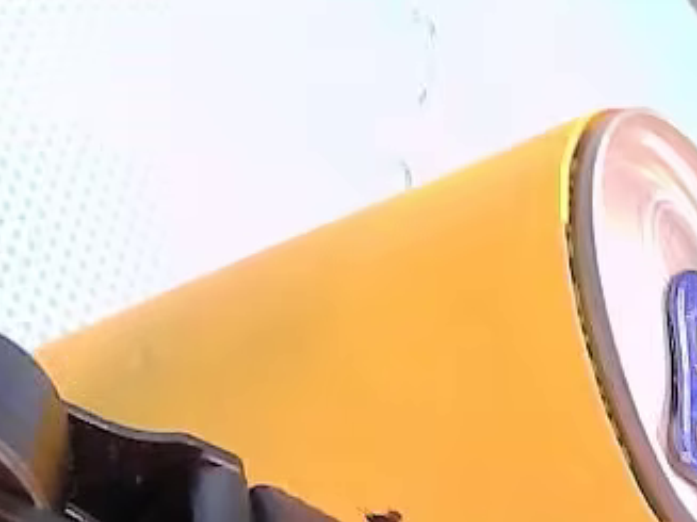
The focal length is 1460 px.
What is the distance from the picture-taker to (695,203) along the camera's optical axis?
15.3 cm

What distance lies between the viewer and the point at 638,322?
0.13 metres

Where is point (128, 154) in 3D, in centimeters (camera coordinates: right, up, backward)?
(-4.4, 2.1, -28.7)

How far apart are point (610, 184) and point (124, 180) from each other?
6.42 inches

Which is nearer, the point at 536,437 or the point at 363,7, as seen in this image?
the point at 536,437

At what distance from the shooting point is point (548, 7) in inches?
18.93

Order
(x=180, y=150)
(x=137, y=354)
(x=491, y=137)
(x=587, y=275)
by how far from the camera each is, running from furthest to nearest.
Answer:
(x=491, y=137)
(x=180, y=150)
(x=137, y=354)
(x=587, y=275)

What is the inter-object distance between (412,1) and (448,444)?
28.5cm

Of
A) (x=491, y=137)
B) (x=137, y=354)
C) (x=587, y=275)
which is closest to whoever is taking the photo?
(x=587, y=275)

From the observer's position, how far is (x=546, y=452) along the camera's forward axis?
0.420 ft

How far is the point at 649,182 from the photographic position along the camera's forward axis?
0.14 metres

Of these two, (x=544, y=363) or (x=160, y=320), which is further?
(x=160, y=320)

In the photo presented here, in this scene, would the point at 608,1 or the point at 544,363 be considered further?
the point at 608,1

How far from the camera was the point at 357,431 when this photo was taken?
0.14 metres

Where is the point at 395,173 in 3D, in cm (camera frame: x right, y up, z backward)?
(1.2, 2.2, -36.5)

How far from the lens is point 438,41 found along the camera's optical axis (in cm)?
40.8

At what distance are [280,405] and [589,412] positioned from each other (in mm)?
35

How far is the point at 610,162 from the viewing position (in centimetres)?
13.8

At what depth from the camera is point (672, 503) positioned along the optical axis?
126 mm

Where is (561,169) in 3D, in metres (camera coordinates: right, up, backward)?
(0.020, 0.009, -0.134)

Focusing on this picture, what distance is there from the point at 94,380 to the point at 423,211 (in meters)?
0.05

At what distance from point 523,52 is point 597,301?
33.3cm

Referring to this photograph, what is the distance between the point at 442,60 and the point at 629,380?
288 mm
